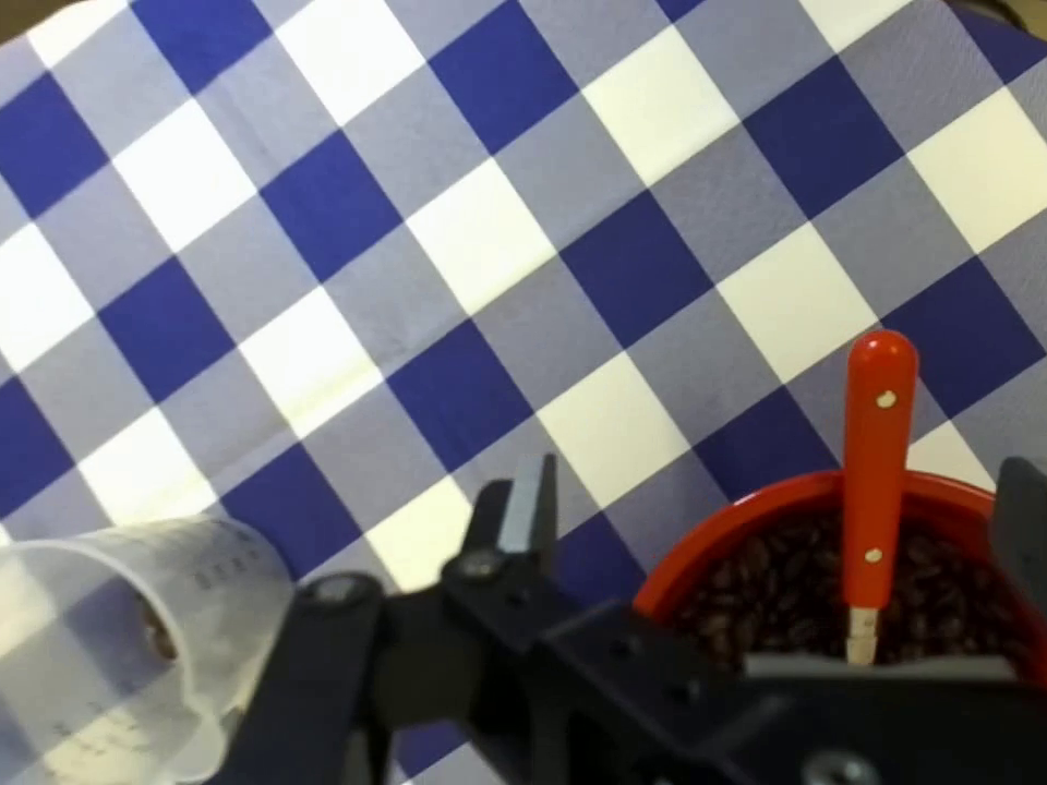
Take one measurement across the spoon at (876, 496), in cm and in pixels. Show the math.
True size ≈ 1.5 cm
Edges: (845, 494), (901, 499)
Size in the image = √((901 − 845)² + (499 − 494)²) = 56 px
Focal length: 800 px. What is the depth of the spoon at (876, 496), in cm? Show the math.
Depth = focal length × true size / size in the image = 800 × 1.5 / 56 = 21.4 cm
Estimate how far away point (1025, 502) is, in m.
0.149
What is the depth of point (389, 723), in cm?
11.0
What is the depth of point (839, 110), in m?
0.288
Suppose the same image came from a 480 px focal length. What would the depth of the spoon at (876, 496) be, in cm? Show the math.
Depth = focal length × true size / size in the image = 480 × 1.5 / 56 = 12.9 cm
